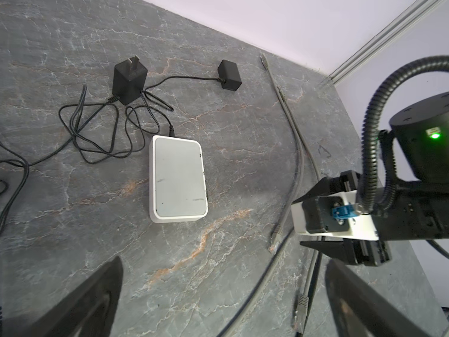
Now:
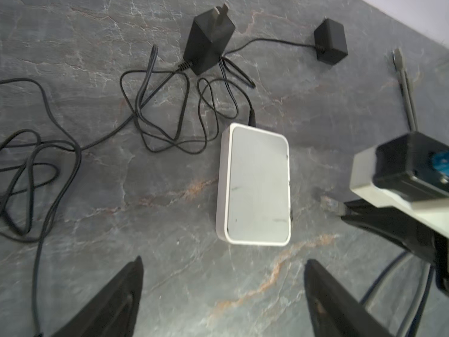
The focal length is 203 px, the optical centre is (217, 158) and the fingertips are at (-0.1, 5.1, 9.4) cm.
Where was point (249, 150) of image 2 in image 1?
[169, 152]
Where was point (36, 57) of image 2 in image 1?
out of view
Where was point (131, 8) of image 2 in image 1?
[65, 61]
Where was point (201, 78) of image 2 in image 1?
[128, 106]
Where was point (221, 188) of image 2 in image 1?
[150, 183]
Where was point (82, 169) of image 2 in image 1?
[29, 181]
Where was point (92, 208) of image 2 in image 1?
[40, 211]
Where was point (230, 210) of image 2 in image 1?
[157, 196]
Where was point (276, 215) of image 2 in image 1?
[195, 196]
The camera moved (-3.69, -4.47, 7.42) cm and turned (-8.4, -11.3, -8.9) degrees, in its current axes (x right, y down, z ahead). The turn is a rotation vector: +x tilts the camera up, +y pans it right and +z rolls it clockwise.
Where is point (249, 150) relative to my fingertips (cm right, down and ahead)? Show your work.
Same point in image 1: (169, 152)
Lens distortion: small
With the camera's turn undone = (169, 152) rotated by (8.4, 11.3, 8.9) degrees = (213, 118)
Disparity in x = 213 - 249 = -36 px
Pixels from centre = 213 - 217 = -4 px
Depth = (focal length * move right - pixels from centre * move ahead) / disparity = (203 * (-3.69) - (-4) * 7.42) / (-36) = (-749.07 - (-29.68)) / (-36) = -719.39 / (-36) = 20.0 cm
Right of the camera = (x - centre x) * depth / focal length = (249 - 217) * 20.0 / 203 = 3.2 cm
Down from the camera = (y - centre y) * depth / focal length = (150 - 158) * 20.0 / 203 = -0.8 cm
From the fingertips = (right, down, depth) - fingertips = (3.2, -0.8, 20.0) - (-0.1, 5.1, 9.4) = (3.3, -5.9, 10.6) cm
Between the fingers? no
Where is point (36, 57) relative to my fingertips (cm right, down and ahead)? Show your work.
Same point in image 1: out of view, so can't triangulate
Depth ≈ 16.9 cm
Right of the camera ≈ -15.1 cm
Down from the camera ≈ -7.8 cm
From the fingertips = (right, down, depth) - fingertips = (-15.1, -7.8, 16.9) - (-0.1, 5.1, 9.4) = (-15.0, -12.9, 7.5) cm
Between the fingers? no
